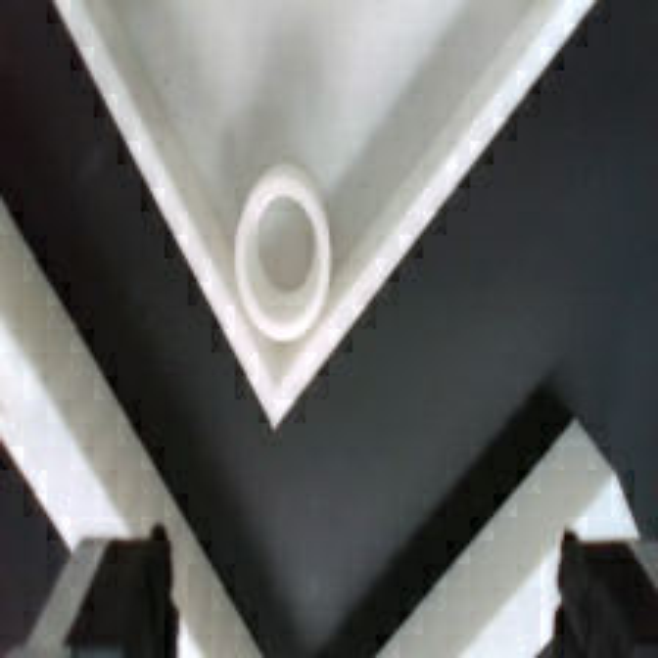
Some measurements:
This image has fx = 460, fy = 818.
Work out how far the panel at (280, 74) is from the camera's viewpoint. In inches, please.
6.7

I'd like the distance from the camera to the round socket at (283, 248). In inches, please.
7.2

I'd like the distance from the camera to the surface at (533, 212). In inches, please.
7.3

Estimate, in the real 3D scene, the distance from the round socket at (283, 248) to the panel at (280, 74). In inches, please.
1.4

how much farther is the surface at (421, 477) compared to the surface at (345, 304)
In inches, please.
1.9

Please determine how far apart the surface at (456, 289) and the surface at (359, 518) are. In inches, please.
2.8

